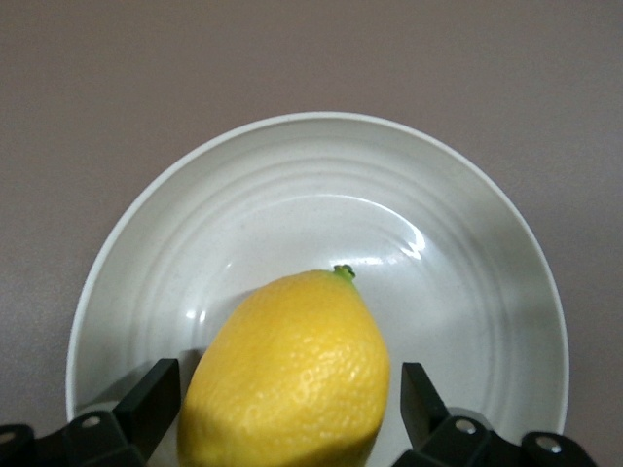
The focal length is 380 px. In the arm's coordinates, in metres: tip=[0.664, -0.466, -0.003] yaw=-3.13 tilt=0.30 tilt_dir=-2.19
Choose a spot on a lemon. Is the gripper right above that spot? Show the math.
Lemon: at (292, 375)
Going straight down, the gripper lands at: (290, 380)
Error right in the picture ≈ -0.007 m
Error up in the picture ≈ 0.015 m
Picture right, in the arm's axes = (cos(yaw), sin(yaw)) = (cos(-3.13), sin(-3.13)) = (-1.000, -0.012)
Picture up, in the arm's axes = (-sin(yaw), cos(yaw)) = (0.012, -1.000)
Move = error right × picture right + error up × picture up = -0.007 × (-1.000, -0.012) + 0.015 × (0.012, -1.000) = (0.007, -0.015) m
Target = tip + move = (0.664, -0.466) + (0.007, -0.015) = (0.671, -0.481) m
Length of the move = √(0.007² + (-0.015)²) = 0.017 m
Lined up (within 0.02 m)? 0.017 < 0.02, so yes
